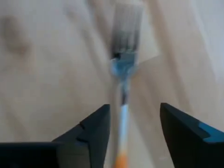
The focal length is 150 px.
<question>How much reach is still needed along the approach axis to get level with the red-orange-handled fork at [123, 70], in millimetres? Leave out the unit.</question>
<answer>35</answer>
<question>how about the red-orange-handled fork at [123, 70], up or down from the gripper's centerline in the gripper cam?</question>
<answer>up</answer>
